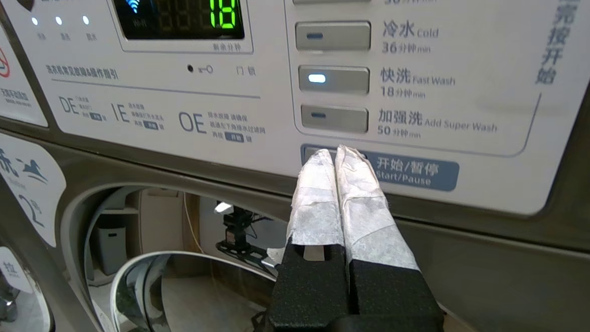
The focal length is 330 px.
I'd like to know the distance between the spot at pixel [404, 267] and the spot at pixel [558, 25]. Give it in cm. Approx. 8.8 cm.
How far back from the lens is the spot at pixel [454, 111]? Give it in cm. Approx. 11.8 cm.
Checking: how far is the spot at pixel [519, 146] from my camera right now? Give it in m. Approx. 0.115 m.
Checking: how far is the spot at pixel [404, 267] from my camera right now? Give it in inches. Approx. 3.0 in.
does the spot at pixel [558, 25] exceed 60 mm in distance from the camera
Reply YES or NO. YES.
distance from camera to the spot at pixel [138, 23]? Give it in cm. Approx. 16.7 cm.
